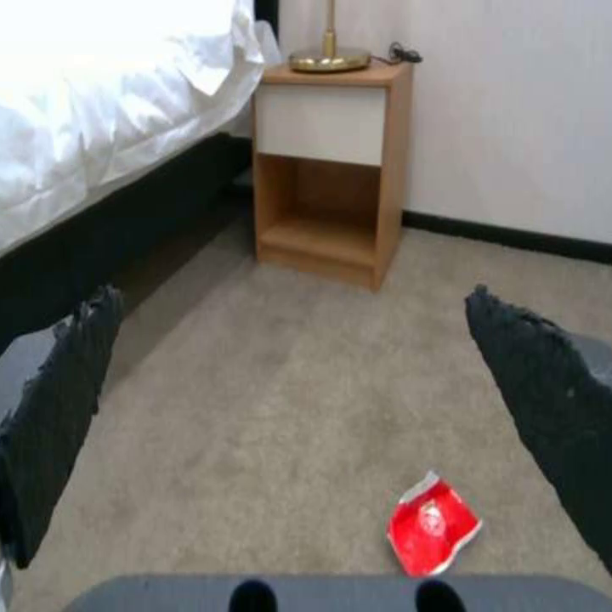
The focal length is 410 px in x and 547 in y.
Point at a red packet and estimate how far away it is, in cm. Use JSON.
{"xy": [432, 524], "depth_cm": 64.0}
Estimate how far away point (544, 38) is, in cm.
111.0
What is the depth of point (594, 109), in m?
1.10
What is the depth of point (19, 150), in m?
0.65
